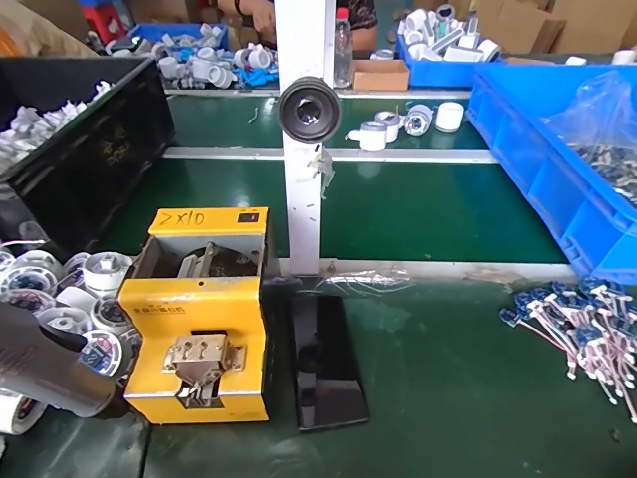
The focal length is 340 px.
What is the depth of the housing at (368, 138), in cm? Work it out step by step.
Edges: (345, 136), (386, 136)
True size ≈ 9.3 cm
Size in the image = 386 − 345 = 41 px
Distance from the camera = focal length × true size ÷ size in the image = 340 × 9.3 ÷ 41 = 77.1 cm
